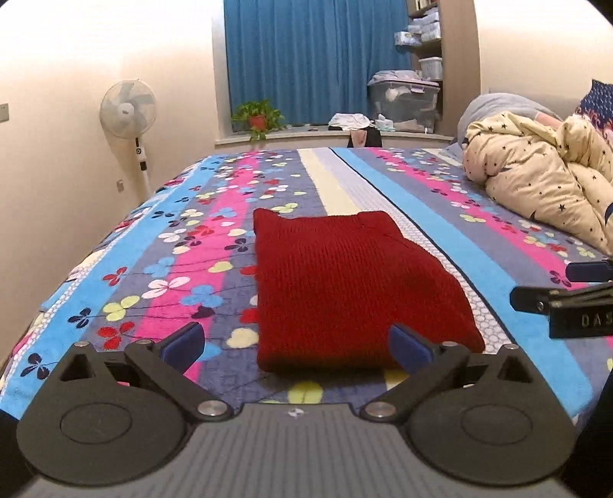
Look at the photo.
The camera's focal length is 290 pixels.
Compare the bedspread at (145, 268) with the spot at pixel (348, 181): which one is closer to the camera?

The bedspread at (145, 268)

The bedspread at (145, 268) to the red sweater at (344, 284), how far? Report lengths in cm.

40.0 cm

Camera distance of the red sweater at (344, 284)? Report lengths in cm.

31.9 cm

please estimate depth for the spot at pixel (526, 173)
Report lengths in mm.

656 mm

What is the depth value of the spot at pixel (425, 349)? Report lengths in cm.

10.1 cm

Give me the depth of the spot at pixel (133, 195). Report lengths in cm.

200.3 cm

